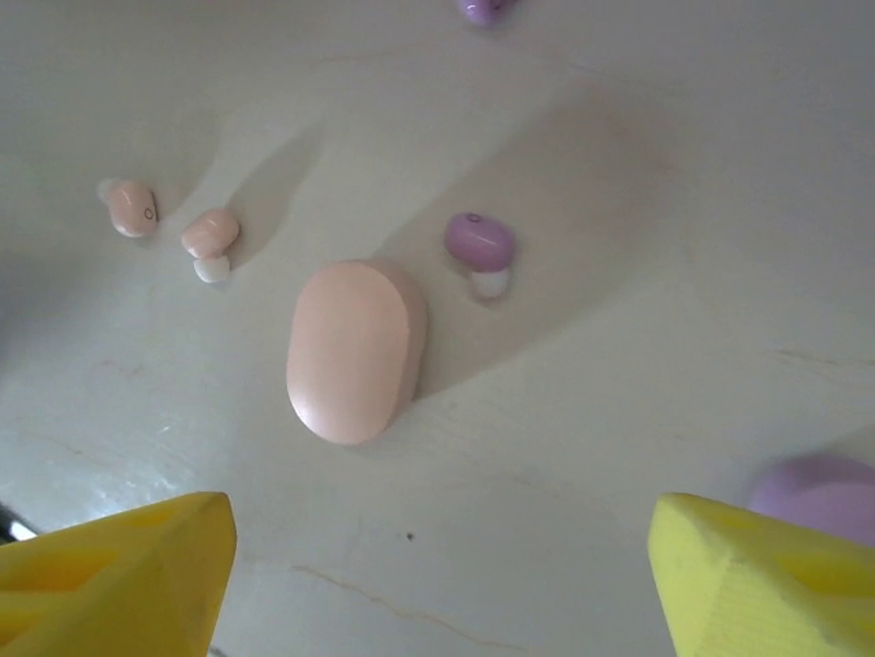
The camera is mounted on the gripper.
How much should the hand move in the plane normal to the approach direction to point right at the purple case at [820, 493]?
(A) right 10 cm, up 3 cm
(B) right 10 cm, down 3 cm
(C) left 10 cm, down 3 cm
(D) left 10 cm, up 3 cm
B
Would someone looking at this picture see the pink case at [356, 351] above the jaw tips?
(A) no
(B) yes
B
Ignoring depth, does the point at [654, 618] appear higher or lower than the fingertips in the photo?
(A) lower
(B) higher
A
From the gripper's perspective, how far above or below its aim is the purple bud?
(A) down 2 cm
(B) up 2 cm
B
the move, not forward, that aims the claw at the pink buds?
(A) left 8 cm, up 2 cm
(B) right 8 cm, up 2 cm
A
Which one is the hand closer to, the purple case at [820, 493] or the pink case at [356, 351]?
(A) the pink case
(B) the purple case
A
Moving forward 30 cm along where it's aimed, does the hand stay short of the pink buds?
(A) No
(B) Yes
A
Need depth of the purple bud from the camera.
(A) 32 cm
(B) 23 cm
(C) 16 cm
C
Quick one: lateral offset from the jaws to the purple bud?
Right 1 cm.
